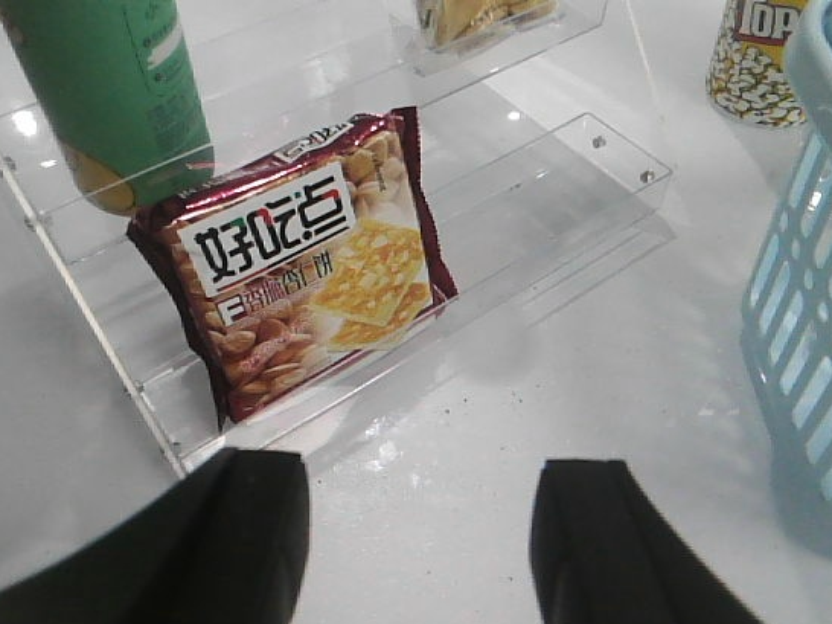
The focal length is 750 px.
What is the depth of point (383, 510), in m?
0.368
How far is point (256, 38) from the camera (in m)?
0.629
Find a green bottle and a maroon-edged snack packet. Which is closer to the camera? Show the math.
Green bottle: at (105, 61), depth ≈ 29.0 cm
Maroon-edged snack packet: at (297, 263), depth ≈ 35.0 cm
Comparison: 29.0 < 35.0
Closer to the camera: green bottle
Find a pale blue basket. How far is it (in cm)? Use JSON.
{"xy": [826, 304], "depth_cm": 33.0}
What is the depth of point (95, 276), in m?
0.462
